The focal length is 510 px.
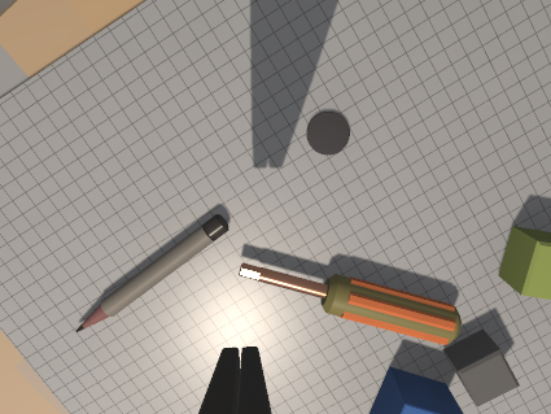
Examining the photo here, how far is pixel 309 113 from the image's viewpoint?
248 millimetres

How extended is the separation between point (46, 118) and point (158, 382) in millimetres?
153

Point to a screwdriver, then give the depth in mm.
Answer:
(371, 304), 250 mm

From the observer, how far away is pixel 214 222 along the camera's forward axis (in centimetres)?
25.1

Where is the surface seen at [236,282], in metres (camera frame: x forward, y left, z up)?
(0.269, 0.021, -0.040)

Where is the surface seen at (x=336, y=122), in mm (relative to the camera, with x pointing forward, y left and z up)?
(247, -30, 42)

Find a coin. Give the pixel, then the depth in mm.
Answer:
(328, 133), 248 mm

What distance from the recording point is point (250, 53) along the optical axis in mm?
241

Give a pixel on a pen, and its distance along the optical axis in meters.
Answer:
(158, 270), 0.256 meters

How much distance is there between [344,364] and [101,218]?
0.500 ft

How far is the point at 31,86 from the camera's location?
0.796 feet

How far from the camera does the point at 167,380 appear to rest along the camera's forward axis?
0.283m

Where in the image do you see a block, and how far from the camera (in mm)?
(481,367), 256 mm

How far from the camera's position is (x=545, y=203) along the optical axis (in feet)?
0.856

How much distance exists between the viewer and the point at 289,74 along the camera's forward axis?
0.243 m

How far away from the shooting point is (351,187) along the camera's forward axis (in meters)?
0.257
